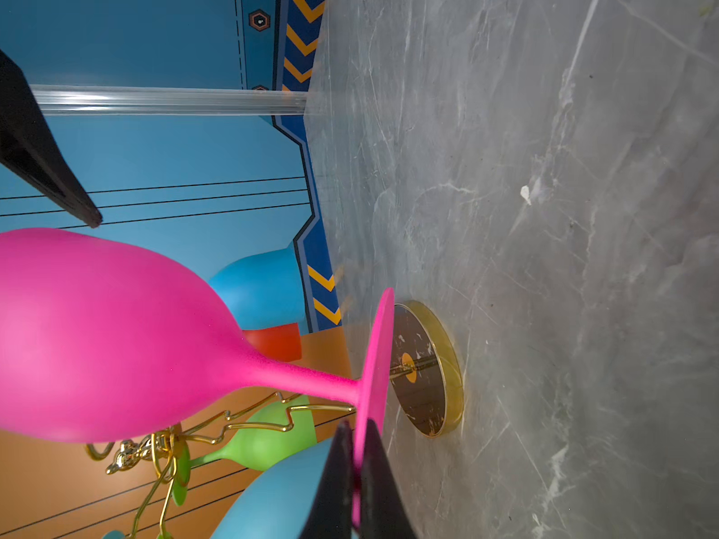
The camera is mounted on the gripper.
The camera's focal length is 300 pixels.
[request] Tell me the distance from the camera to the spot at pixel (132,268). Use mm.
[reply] Depth: 115 mm.
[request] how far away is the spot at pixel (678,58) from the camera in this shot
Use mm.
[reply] The camera is 136 mm from the spot at pixel (678,58).
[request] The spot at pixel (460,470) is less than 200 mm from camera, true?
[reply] no
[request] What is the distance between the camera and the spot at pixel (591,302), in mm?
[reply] Estimated at 187 mm.
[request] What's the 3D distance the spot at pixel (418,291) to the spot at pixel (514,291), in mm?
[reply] I get 148 mm.
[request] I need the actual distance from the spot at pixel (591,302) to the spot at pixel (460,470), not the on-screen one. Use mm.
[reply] ~256 mm
